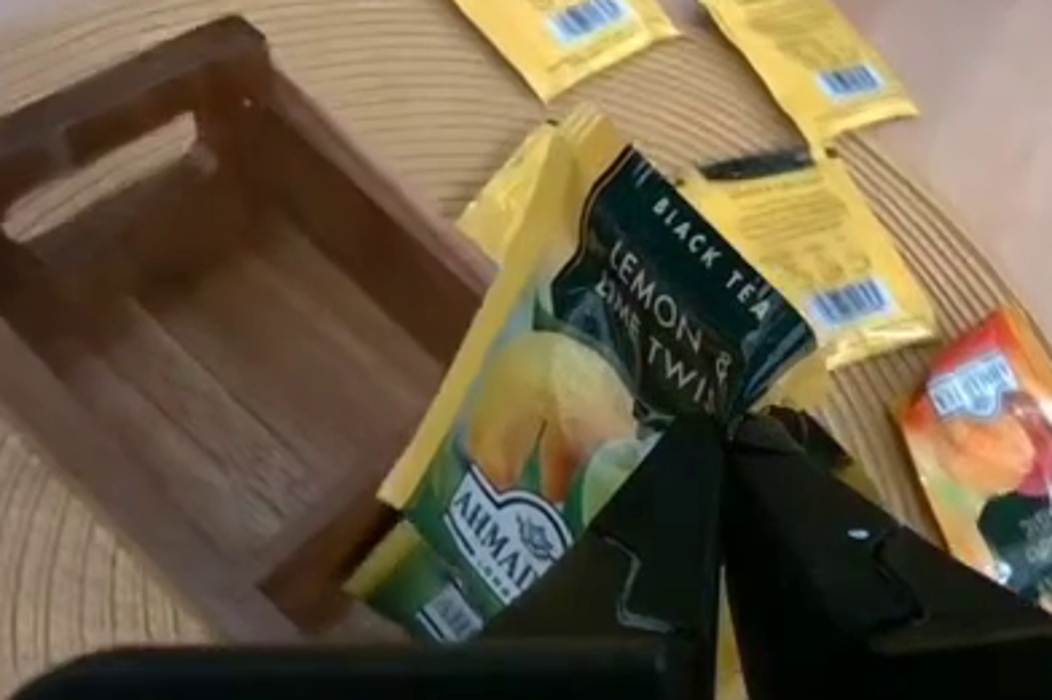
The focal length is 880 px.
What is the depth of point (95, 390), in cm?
18.0
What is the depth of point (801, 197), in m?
0.27
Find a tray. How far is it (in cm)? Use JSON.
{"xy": [205, 336], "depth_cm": 19.3}
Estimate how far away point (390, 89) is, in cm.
25.3
